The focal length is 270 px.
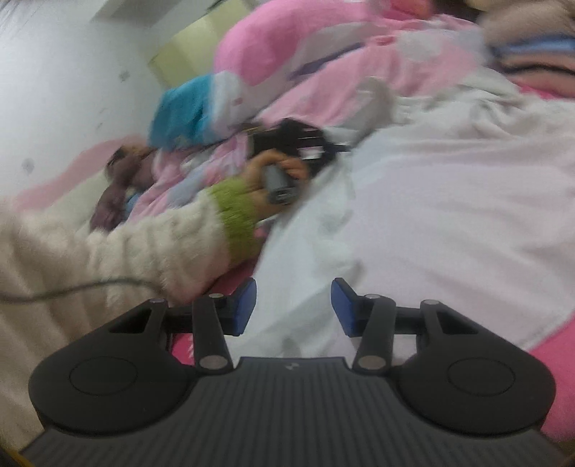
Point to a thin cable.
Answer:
(72,287)

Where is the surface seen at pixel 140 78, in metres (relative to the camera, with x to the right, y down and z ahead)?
(-1.291, -1.263, 1.739)

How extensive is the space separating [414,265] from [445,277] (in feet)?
0.10

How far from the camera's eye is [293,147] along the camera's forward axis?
1.279ft

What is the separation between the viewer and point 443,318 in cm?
8.0

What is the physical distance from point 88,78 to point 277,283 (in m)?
2.12

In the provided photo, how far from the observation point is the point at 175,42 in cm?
177.8

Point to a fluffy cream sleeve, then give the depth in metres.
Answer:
[108,252], 0.267 metres

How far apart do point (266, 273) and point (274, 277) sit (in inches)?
0.71

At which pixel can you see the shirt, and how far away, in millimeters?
[449,216], 201 millimeters

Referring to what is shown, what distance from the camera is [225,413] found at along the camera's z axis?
41 mm

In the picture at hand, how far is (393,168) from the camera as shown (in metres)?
0.33

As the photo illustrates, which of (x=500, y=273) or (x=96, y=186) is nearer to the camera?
(x=500, y=273)

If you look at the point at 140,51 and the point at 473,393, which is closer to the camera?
the point at 473,393

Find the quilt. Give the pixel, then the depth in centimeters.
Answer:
[288, 47], 59.4 centimeters

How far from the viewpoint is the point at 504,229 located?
153mm

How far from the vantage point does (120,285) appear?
0.26m

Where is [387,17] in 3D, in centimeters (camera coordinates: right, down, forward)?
(22.6, -50.5, 46.8)

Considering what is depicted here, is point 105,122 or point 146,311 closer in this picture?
point 146,311

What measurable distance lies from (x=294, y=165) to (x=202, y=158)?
2.143 ft

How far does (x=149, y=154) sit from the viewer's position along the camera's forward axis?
1.17 m
